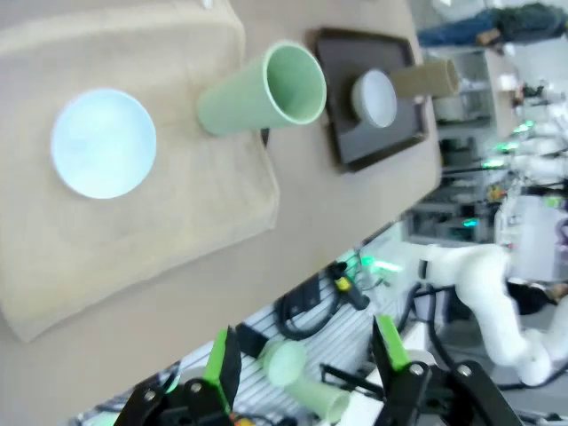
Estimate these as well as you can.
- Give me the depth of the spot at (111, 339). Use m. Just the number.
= 0.372
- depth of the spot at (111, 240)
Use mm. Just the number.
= 350
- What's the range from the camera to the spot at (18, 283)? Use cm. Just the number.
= 26.4
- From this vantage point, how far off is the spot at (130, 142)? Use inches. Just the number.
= 13.0
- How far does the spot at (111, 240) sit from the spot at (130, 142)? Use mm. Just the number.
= 119
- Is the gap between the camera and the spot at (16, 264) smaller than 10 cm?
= No.
